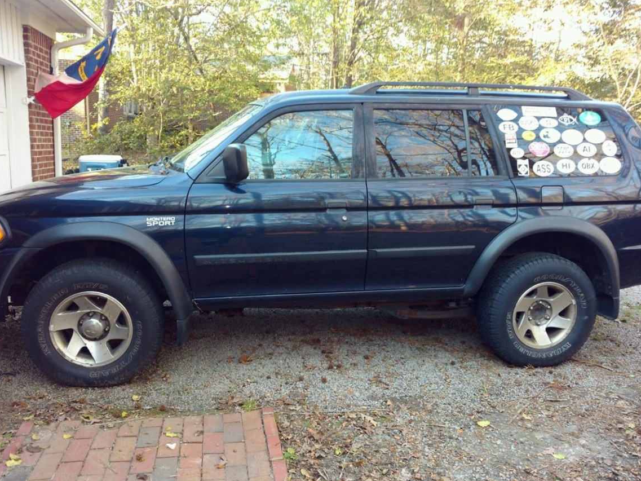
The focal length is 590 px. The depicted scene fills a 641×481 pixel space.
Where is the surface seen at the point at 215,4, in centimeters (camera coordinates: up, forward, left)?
(603, 1526, 269)

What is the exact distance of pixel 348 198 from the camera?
13.5ft

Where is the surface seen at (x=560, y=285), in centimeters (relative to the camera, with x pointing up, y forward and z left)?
(-34, 442, -179)

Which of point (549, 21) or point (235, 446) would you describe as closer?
point (235, 446)

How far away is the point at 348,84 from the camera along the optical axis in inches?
717

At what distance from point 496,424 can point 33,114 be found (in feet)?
24.3

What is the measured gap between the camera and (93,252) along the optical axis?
13.3 ft

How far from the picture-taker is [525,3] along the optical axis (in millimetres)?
13989

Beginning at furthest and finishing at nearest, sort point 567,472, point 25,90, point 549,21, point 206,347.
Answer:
point 549,21, point 25,90, point 206,347, point 567,472

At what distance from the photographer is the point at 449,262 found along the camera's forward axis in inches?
170

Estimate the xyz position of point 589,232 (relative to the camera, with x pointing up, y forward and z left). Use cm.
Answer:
(6, 435, -197)

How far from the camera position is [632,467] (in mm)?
3235

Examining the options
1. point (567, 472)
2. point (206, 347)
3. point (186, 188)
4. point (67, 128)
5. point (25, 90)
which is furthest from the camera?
point (67, 128)

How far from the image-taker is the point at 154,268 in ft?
12.7

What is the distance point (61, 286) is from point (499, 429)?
2896mm

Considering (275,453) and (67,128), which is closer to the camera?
(275,453)

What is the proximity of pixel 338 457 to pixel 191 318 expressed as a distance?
241cm

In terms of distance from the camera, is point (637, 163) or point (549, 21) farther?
point (549, 21)

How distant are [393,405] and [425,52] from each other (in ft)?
48.6

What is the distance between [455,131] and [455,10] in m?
13.5

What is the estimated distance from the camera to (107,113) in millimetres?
21469

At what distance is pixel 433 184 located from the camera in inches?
167

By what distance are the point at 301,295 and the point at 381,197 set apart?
89 cm
